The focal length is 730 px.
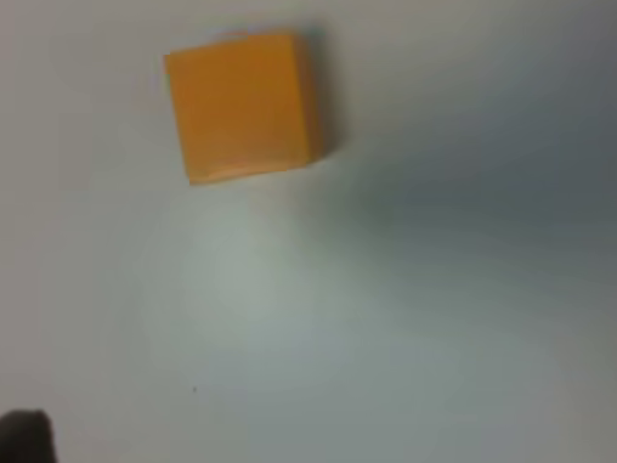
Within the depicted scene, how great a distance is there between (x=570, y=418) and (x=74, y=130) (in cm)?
20.7

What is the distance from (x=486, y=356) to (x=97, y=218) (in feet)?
0.50

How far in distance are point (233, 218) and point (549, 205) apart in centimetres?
11.1

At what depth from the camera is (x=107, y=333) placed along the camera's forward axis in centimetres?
28.0

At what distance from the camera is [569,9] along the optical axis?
0.24 m

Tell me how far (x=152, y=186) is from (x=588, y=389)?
17.1 cm

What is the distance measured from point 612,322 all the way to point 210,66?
15.8cm

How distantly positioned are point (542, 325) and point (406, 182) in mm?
68

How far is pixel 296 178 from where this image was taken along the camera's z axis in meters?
0.26

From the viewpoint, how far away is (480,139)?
0.25 metres

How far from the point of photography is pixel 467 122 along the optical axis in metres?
0.25

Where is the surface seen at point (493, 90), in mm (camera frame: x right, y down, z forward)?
(63, -48, 250)

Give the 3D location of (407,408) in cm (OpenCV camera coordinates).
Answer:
(3.6, 6.4, 26.2)

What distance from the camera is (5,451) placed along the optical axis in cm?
10.3

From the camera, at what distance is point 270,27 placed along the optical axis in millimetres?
261

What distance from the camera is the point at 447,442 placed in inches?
10.27

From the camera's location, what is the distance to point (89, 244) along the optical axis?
279 millimetres

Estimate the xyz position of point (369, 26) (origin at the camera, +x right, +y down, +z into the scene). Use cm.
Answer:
(2.1, -7.1, 25.6)

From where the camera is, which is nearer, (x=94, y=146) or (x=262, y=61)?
(x=262, y=61)

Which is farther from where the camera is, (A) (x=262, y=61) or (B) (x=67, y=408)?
(B) (x=67, y=408)
